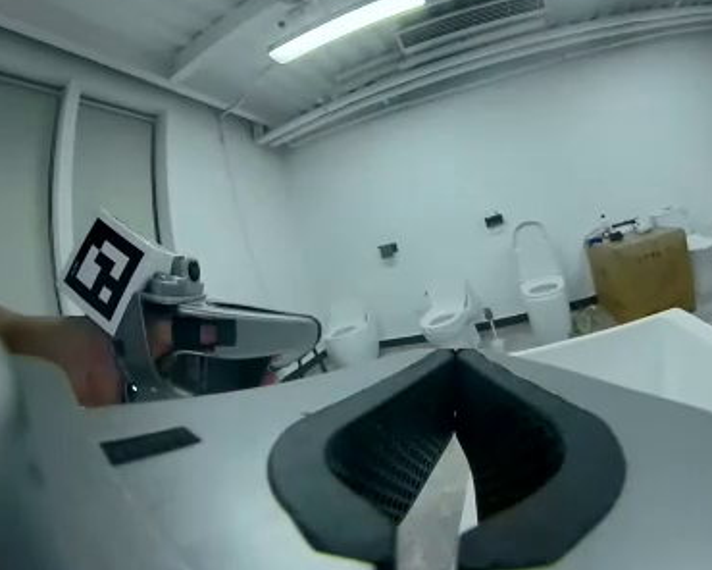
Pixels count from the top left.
Query: Next, the distance between pixel (x=657, y=141) and pixel (x=291, y=268). (Unit: meters)
Result: 4.15 meters
Query: pixel (x=560, y=251) further than 4 meters from cam
Write 1 for yes and 0 for no.
Result: 0
Query: Range to pixel (x=518, y=76)? (Unit: meters)
Result: 2.10 meters
Query: What's the camera's distance to pixel (x=291, y=268)? (Unit: meters)
Result: 3.49 meters
Query: Is the camera more than 1 meter away from pixel (x=424, y=309)? Write 1 for yes and 0 for no.
Result: 1
